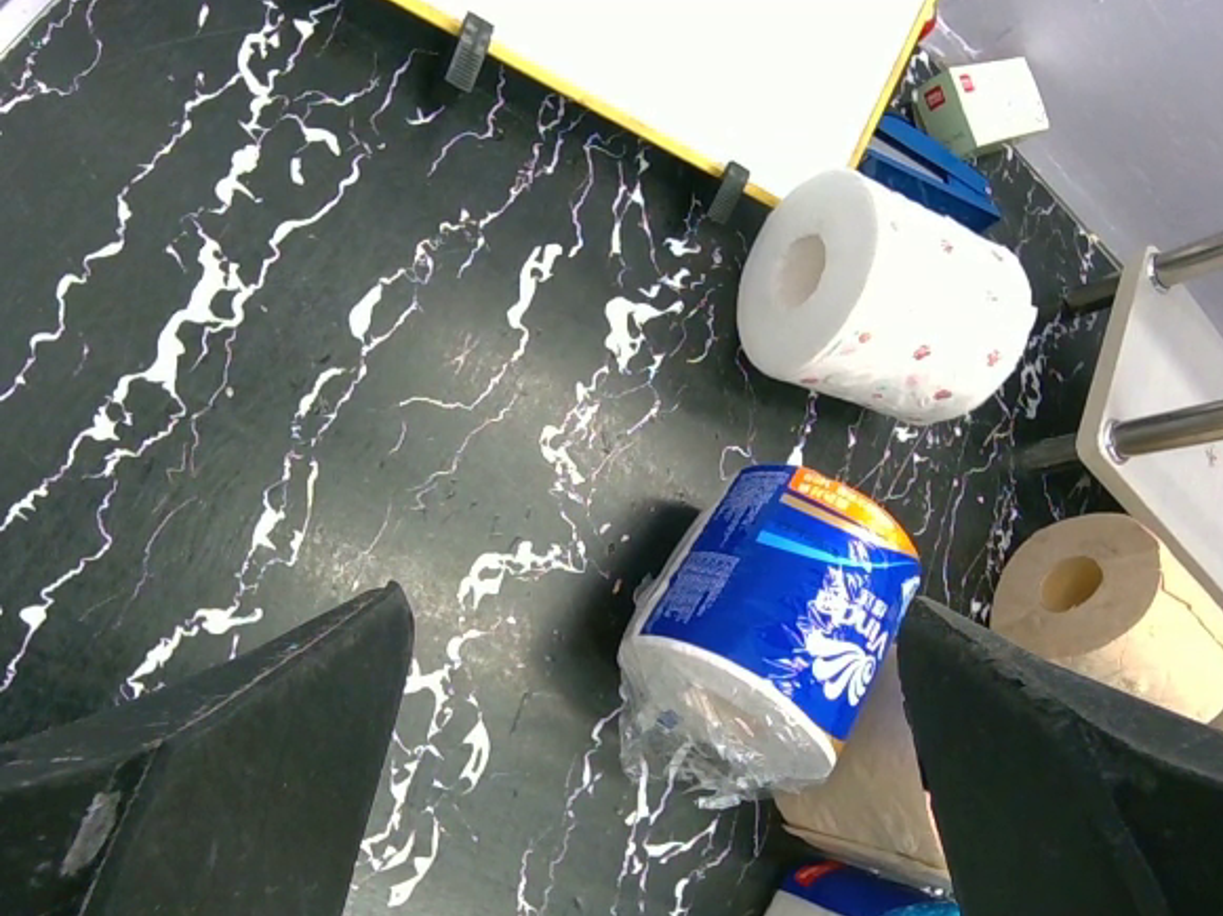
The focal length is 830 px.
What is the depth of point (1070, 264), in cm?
66.2
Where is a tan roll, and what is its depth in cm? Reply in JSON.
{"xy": [1097, 599], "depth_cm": 48.1}
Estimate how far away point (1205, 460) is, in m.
0.601
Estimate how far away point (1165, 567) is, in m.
0.467
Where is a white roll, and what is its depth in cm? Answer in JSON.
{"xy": [876, 304], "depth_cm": 38.4}
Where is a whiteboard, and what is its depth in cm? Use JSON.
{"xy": [765, 83], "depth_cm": 42.4}
